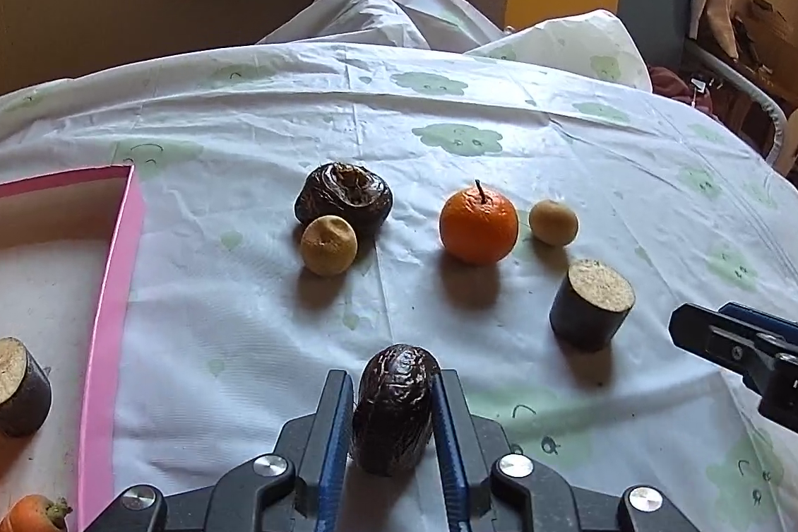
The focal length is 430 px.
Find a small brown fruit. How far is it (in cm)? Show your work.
Position in the image: (328, 247)
Edges: (328, 215), (328, 275)
Apparent size = 275 - 215 = 60 px
Actual size ≈ 2.6 cm
Depth = focal length · actual size / apparent size = 430 · 2.6 / 60 = 18.6 cm
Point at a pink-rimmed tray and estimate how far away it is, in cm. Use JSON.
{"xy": [33, 260], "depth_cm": 17.0}
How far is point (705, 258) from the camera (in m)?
0.247
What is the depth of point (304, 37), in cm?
62.6
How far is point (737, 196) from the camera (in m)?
0.322
